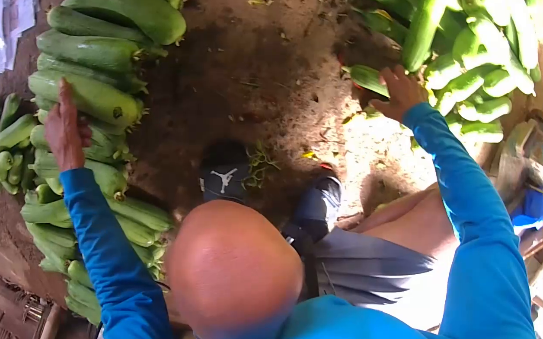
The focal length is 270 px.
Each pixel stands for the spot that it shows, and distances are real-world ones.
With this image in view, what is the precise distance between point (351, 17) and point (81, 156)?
59.2cm

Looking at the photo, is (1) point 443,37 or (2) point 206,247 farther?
(1) point 443,37

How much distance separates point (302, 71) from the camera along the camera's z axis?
0.550m

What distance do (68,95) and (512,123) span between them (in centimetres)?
117.5

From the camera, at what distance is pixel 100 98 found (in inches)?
13.25

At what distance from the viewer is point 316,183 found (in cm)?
64.9

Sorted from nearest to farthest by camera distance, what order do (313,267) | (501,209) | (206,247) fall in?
1. (206,247)
2. (501,209)
3. (313,267)

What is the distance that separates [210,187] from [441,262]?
49.3 cm

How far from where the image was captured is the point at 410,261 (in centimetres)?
39.3

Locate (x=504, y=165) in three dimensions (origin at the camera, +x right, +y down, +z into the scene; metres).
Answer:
(0.773, -0.010, 0.626)

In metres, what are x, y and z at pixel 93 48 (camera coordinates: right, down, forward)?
(-0.271, -0.181, 0.303)

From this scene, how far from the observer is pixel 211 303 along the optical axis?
162 millimetres

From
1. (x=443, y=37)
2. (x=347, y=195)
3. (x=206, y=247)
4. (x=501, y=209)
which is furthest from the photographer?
(x=347, y=195)

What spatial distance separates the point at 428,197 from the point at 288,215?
37.6cm

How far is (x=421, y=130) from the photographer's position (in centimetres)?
39.5

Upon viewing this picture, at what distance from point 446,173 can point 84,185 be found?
554 millimetres

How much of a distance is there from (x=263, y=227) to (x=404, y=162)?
638 millimetres

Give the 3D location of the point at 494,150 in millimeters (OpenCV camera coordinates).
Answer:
(820, -67, 716)

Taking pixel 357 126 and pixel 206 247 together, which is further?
pixel 357 126

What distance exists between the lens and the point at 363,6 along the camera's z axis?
48.8 cm

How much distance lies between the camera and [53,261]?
560 mm

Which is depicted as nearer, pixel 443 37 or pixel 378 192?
pixel 443 37

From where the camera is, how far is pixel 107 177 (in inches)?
18.32
